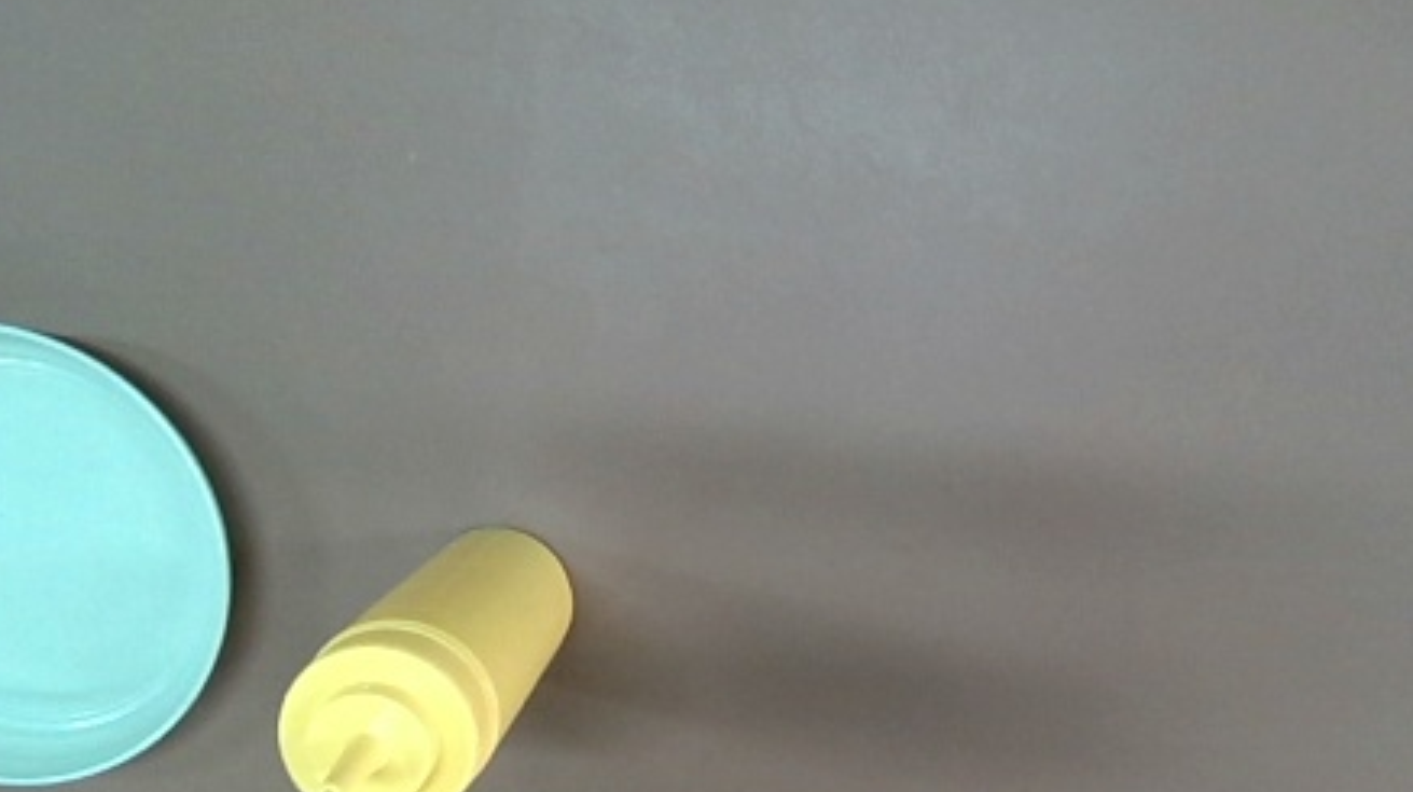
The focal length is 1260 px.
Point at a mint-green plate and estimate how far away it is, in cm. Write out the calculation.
Position in the image: (11, 525)
Edge pixels: (14, 328), (14, 783)
Size in pixels = 783 - 328 = 455 px
True size ~ 19.8 cm
Distance from the camera = focal length * true size / size in pixels = 1260 * 19.8 / 455 = 54.8 cm
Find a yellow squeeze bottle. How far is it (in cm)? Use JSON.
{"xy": [399, 712], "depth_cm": 37.9}
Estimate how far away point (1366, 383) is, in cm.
52.0
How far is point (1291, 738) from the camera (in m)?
0.55
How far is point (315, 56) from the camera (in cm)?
49.7
